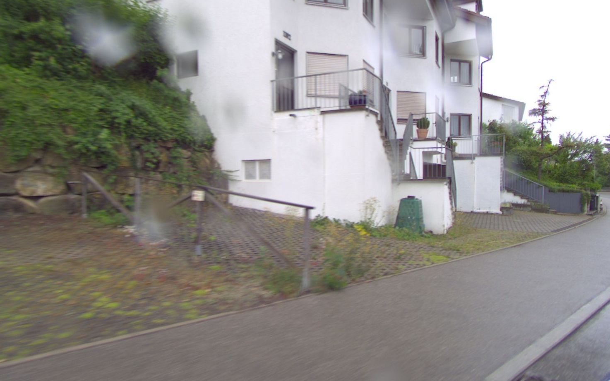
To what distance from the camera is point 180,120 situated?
35.7ft

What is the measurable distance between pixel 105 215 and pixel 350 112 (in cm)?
624

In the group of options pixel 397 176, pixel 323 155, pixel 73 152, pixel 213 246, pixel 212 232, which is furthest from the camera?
pixel 397 176

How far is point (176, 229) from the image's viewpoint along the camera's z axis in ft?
26.5

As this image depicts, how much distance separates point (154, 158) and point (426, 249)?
6660mm

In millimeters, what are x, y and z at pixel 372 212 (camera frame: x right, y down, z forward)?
(1605, 511, 10006)

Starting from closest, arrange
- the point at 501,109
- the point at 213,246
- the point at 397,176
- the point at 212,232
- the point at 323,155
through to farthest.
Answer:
the point at 213,246, the point at 212,232, the point at 323,155, the point at 397,176, the point at 501,109

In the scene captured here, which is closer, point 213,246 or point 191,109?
point 213,246

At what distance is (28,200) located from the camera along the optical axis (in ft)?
26.3

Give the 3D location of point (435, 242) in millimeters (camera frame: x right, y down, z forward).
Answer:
(3072, 1183, 10042)

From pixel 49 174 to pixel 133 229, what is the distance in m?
2.65

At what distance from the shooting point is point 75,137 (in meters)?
8.42

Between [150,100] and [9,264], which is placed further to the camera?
[150,100]

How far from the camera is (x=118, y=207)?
28.4ft

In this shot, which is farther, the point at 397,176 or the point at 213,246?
the point at 397,176

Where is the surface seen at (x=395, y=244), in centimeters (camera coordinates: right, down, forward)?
(192, 111, 898)

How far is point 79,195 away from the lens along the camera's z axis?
28.4ft

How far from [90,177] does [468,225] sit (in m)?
11.9

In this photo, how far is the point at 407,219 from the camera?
1197cm

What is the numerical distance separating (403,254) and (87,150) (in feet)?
23.2

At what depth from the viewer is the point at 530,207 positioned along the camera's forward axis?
22.5 meters

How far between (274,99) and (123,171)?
4.33m

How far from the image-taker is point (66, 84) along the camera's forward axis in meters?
9.15
